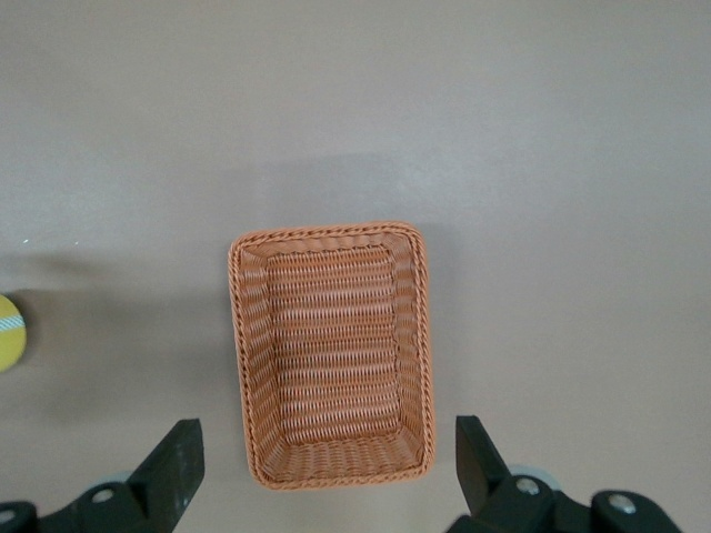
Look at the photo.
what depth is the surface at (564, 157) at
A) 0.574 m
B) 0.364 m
A
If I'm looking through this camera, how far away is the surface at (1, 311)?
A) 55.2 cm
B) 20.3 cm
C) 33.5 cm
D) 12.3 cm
A
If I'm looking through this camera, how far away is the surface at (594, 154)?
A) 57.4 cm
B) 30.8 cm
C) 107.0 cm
A
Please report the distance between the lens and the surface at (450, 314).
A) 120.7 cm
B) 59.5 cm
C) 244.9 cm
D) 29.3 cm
B
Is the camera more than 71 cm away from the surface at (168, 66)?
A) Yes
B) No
B
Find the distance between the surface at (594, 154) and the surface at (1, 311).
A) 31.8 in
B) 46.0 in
A
